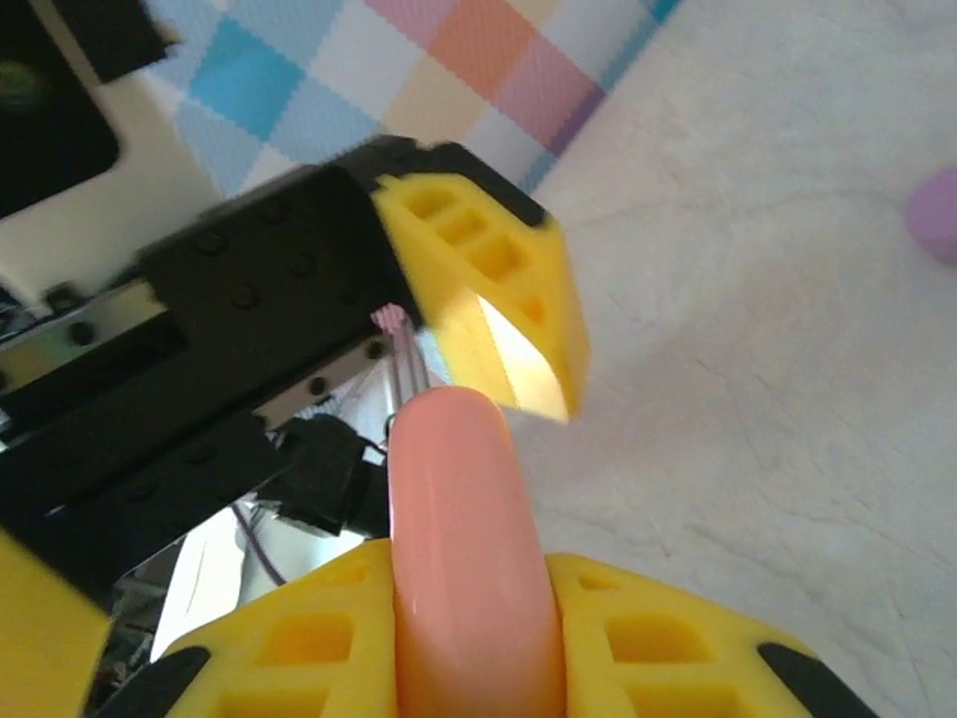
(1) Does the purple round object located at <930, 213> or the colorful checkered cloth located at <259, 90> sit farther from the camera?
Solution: The colorful checkered cloth.
